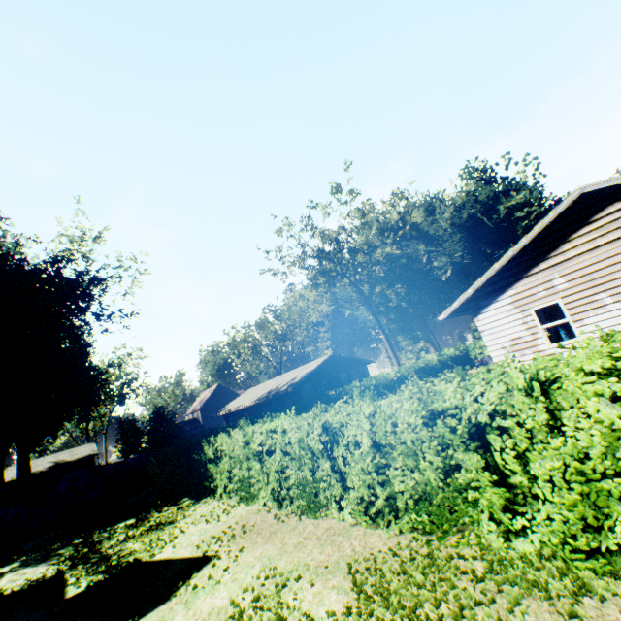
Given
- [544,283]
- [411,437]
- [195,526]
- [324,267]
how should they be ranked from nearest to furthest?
1. [411,437]
2. [195,526]
3. [544,283]
4. [324,267]

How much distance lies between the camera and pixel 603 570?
3488 millimetres

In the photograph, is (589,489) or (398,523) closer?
(589,489)

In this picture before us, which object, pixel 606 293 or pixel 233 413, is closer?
pixel 606 293

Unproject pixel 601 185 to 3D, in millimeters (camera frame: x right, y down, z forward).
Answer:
(9228, -3959, 9859)

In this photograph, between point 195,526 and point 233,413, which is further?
point 233,413

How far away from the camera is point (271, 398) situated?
3412 cm

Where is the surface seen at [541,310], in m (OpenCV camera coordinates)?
(14.22, -0.03, 19.08)

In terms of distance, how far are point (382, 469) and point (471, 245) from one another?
2594 inches

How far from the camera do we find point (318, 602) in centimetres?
450

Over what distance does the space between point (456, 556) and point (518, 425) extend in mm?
2127

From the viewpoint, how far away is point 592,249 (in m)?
10.5

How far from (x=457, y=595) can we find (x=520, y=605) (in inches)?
26.0

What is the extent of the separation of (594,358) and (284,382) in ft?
102

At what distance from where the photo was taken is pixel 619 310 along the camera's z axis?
400 inches

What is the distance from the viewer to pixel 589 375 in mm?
3693

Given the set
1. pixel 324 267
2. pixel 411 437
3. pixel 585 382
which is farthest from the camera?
pixel 324 267

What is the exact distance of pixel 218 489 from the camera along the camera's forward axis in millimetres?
12531

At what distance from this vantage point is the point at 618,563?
3.37 m

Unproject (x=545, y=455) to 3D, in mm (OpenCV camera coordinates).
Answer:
(2815, 1736, 3715)

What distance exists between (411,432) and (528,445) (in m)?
1.78

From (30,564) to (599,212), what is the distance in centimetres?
2220

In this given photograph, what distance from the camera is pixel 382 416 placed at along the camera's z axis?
587 centimetres
